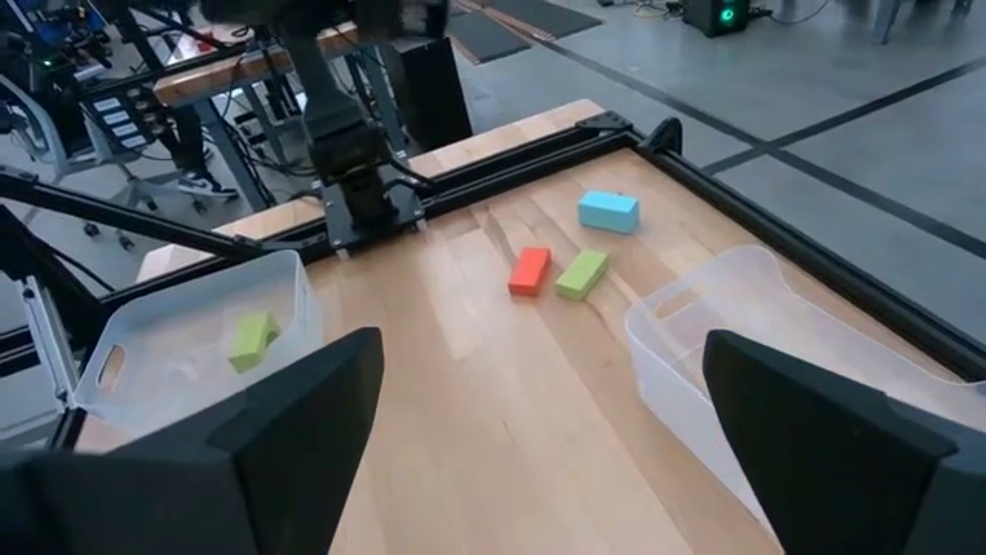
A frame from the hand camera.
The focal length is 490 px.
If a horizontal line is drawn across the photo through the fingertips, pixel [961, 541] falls below it.
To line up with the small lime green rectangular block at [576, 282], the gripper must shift right.
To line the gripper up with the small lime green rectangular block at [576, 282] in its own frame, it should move 2.9 inches to the right and 5.0 inches down.
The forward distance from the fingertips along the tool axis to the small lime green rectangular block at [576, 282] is 14.1 inches.
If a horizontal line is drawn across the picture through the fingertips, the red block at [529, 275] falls above it.
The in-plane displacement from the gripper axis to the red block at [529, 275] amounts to 1.1 inches to the right and 5.0 inches down.
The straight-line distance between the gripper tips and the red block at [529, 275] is 15.9 inches.
